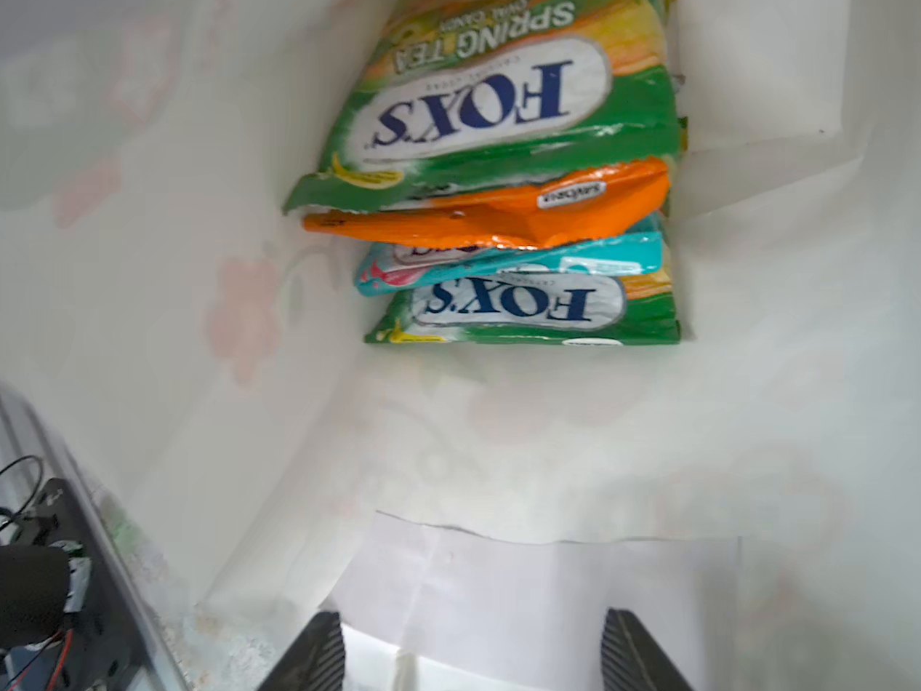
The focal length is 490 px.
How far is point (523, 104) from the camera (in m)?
0.168
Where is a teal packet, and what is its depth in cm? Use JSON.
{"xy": [395, 267], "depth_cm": 21.9}
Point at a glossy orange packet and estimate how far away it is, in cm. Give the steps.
Pixel: (593, 204)
Endpoints: (369, 241), (667, 192)
Apparent size = √((667 - 369)² + (241 - 192)²) = 302 px
True size ≈ 10.9 cm
Depth = focal length · true size / apparent size = 490 · 10.9 / 302 = 17.7 cm
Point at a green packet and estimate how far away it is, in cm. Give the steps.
Pixel: (511, 306)
Endpoints: (386, 313), (675, 302)
Apparent size = √((675 - 386)² + (313 - 302)²) = 289 px
True size ≈ 13.1 cm
Depth = focal length · true size / apparent size = 490 · 13.1 / 289 = 22.2 cm
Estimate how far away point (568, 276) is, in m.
0.200
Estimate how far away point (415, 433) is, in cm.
21.2
